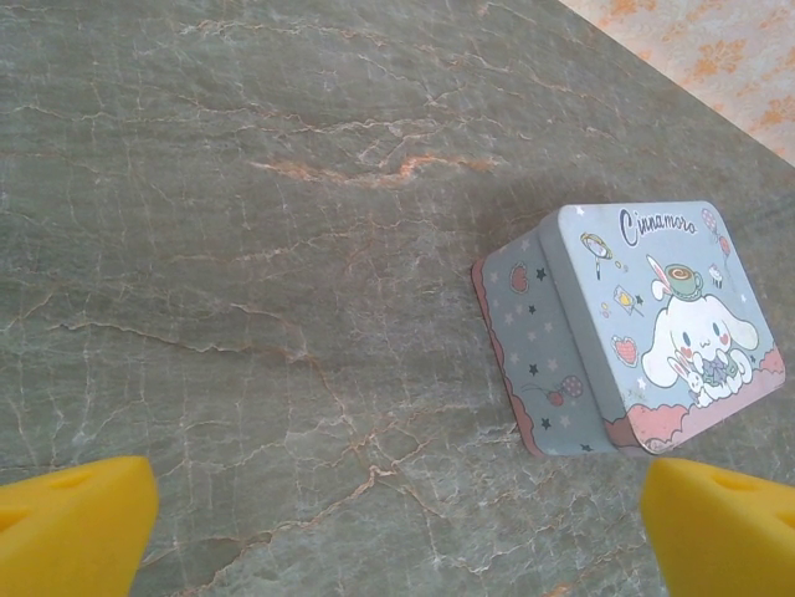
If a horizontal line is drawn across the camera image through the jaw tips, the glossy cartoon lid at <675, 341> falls above it.
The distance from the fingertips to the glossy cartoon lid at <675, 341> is 8.9 inches.
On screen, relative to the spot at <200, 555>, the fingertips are higher.
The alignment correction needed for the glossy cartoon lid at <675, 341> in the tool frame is 5.9 inches to the right and 2.4 inches down.
